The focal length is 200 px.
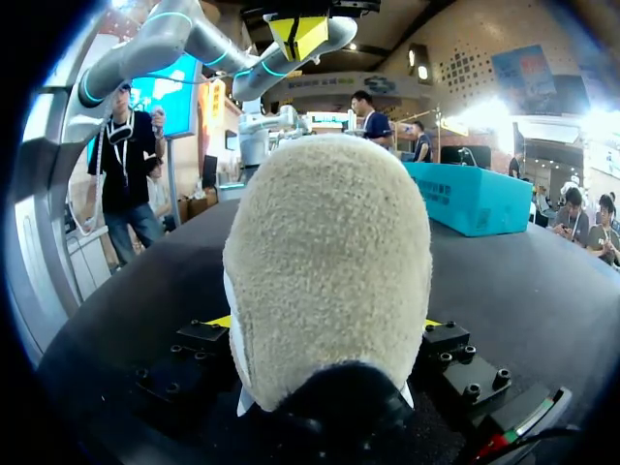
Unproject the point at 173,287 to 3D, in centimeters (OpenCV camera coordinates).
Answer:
(-17.8, 5.8, 18.9)

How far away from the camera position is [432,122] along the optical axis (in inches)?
190.18

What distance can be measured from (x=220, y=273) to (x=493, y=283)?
1.122ft

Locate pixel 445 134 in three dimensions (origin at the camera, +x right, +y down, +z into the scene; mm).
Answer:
(3690, -3175, 4811)

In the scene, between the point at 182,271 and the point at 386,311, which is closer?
the point at 386,311

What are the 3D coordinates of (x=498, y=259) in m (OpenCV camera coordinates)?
(0.286, 0.034, 0.242)

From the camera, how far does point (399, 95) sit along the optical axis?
16.058 ft

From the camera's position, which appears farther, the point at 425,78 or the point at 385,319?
the point at 425,78

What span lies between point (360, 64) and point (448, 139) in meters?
3.607

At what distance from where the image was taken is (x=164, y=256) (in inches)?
10.47

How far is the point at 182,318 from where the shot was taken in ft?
0.475

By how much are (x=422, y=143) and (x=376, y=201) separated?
2.906 meters

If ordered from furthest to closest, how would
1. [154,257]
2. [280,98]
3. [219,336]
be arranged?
[280,98] → [154,257] → [219,336]

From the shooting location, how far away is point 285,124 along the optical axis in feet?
4.494

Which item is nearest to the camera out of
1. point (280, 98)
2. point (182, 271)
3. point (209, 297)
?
point (209, 297)

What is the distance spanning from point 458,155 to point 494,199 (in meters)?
6.228

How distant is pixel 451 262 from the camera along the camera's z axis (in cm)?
24.7

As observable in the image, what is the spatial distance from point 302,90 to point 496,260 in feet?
23.591

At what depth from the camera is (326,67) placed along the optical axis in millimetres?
4871

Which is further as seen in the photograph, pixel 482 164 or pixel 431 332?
pixel 482 164

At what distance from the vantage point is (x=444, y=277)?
8.30 inches

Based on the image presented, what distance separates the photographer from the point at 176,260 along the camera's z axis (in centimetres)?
25.6

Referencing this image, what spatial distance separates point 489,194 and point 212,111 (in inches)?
212.36
